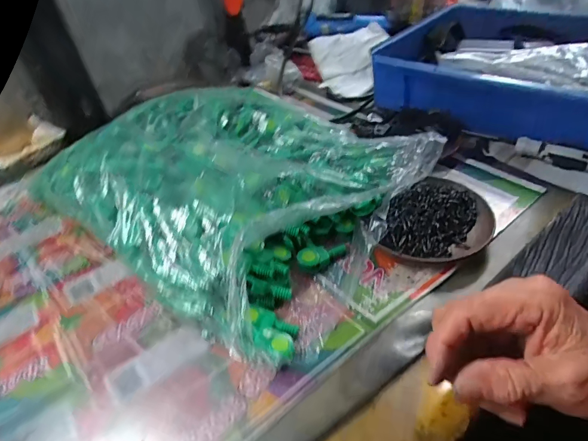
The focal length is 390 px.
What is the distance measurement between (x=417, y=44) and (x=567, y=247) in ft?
1.431

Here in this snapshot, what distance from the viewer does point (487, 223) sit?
1.074 feet

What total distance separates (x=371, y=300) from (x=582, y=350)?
141 millimetres

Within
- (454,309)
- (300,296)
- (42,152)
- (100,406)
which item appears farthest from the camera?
(42,152)

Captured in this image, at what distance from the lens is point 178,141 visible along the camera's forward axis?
0.398 meters

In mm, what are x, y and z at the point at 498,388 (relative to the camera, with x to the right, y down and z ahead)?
(100, 82, 190)

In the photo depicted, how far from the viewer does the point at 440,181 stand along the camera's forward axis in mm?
383

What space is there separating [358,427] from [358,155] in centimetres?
22.6

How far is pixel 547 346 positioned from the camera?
0.198m

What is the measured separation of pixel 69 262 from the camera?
0.383m

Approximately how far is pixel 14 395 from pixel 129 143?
236mm

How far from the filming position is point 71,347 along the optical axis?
302 mm

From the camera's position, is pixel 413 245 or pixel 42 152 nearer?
pixel 413 245

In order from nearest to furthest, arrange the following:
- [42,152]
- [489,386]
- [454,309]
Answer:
[489,386], [454,309], [42,152]

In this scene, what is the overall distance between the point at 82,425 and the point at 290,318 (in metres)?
0.152

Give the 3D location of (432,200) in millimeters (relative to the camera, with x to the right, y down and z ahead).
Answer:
(121, -17, 341)

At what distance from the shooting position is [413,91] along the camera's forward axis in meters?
0.514

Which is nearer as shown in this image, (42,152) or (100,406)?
(100,406)

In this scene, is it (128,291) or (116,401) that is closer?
(116,401)

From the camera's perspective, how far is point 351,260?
1.094 feet

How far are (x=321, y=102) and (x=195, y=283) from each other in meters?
0.419

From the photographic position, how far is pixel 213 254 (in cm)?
28.8

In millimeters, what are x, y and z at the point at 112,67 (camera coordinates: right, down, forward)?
(-301, -253, 660)
